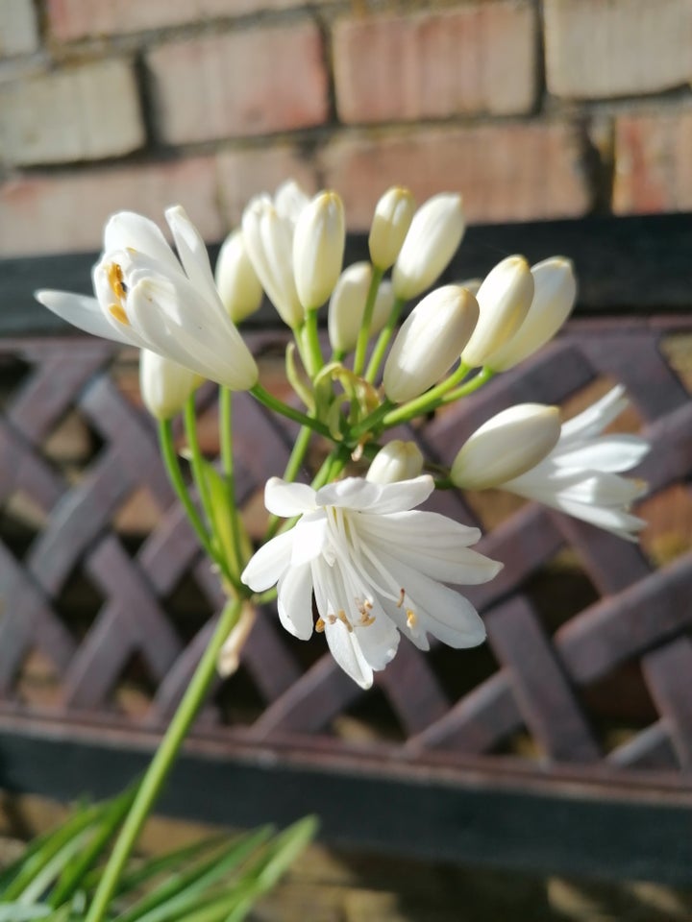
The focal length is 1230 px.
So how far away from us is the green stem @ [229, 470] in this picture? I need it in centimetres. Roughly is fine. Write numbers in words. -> twenty-nine centimetres
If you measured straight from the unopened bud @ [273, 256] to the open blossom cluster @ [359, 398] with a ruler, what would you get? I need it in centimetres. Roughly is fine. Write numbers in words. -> four centimetres
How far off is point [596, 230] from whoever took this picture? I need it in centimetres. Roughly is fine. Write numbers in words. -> thirty-seven centimetres
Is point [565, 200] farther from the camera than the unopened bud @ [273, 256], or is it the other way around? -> point [565, 200]
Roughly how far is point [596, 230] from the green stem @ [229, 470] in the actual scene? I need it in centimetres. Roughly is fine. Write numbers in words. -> fifteen centimetres
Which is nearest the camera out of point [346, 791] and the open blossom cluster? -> the open blossom cluster
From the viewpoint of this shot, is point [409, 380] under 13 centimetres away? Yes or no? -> no
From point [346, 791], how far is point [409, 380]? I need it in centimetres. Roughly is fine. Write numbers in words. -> twenty-two centimetres
